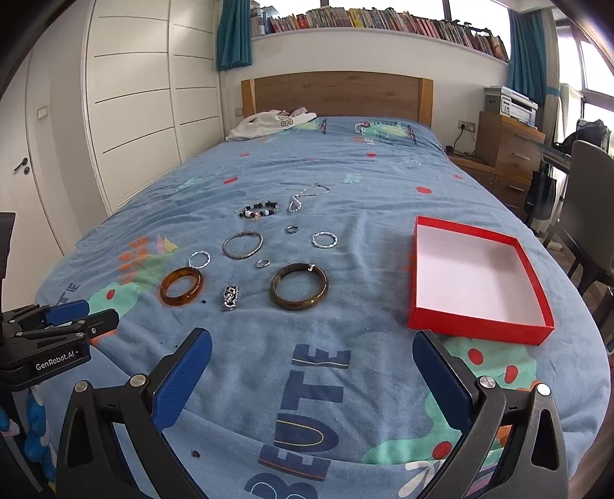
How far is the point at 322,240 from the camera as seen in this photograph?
40.1cm

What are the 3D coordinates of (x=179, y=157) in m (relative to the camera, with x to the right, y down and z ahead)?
(-0.878, -0.688, 1.273)

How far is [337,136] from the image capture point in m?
1.428

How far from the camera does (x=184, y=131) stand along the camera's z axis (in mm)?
1233

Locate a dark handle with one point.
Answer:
(22,163)

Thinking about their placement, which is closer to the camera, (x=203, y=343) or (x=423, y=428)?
(x=203, y=343)

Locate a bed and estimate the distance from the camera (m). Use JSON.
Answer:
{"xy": [345, 172], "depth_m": 0.732}

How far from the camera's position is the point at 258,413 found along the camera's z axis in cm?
18.6

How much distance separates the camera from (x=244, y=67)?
1539 mm

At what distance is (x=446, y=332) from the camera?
0.245 m

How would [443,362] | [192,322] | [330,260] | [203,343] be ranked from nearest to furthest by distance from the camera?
[443,362] < [203,343] < [192,322] < [330,260]

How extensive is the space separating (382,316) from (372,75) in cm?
193.9

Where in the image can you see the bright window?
(594, 65)

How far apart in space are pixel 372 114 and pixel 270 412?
6.489 ft

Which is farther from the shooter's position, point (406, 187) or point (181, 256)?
point (406, 187)

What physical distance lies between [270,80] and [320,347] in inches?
86.61

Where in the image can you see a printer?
(510, 100)

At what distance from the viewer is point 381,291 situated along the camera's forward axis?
0.307m

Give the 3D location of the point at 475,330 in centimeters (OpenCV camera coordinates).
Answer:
(19.8, 8.3, 22.9)

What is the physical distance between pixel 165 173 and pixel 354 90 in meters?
1.529

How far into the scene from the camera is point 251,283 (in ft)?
1.072

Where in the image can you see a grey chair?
(591, 184)
